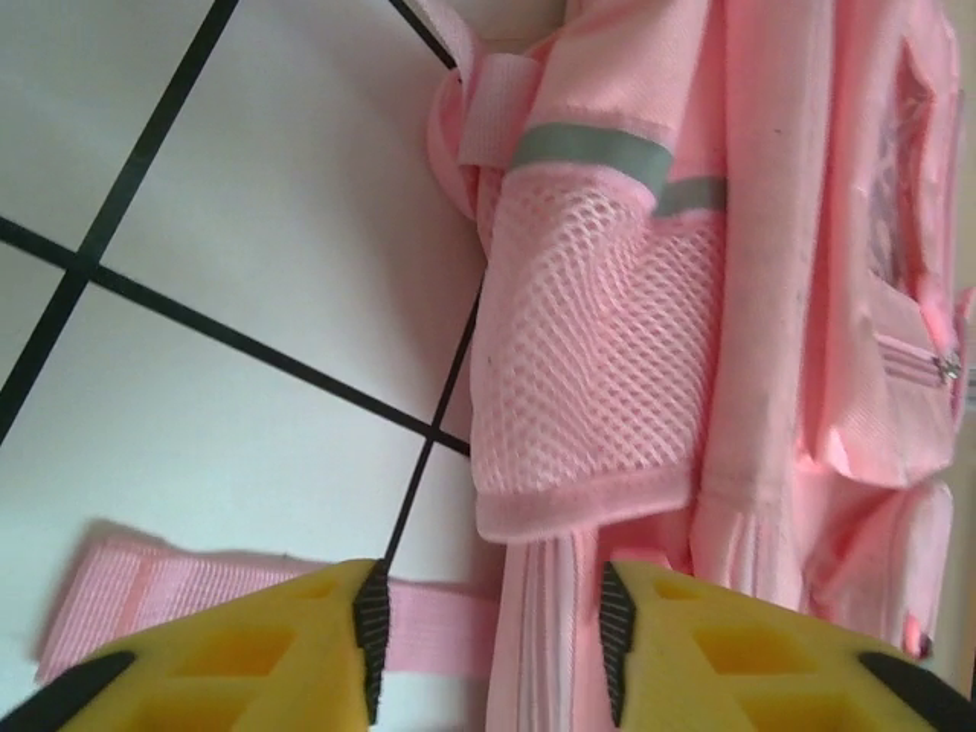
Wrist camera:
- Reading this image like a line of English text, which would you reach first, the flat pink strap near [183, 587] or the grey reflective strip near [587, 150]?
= the flat pink strap
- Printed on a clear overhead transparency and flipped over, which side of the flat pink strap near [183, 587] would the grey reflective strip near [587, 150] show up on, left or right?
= left
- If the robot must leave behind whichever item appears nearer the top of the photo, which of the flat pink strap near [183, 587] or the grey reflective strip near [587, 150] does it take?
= the flat pink strap
